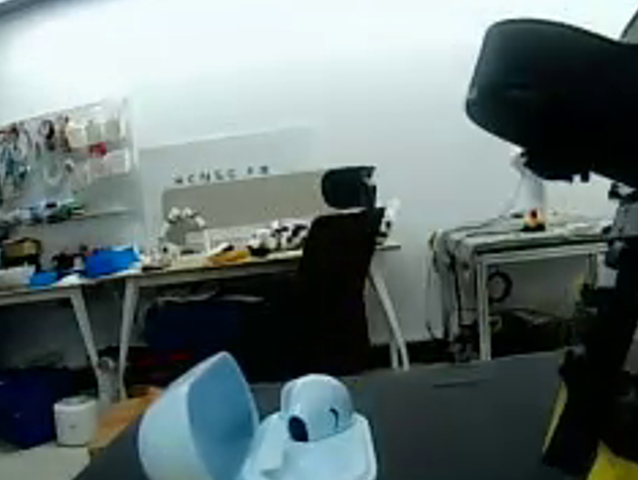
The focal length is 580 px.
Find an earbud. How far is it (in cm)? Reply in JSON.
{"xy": [314, 402], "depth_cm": 11.5}
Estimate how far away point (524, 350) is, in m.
2.651
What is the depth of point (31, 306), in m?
3.022
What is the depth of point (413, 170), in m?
3.013
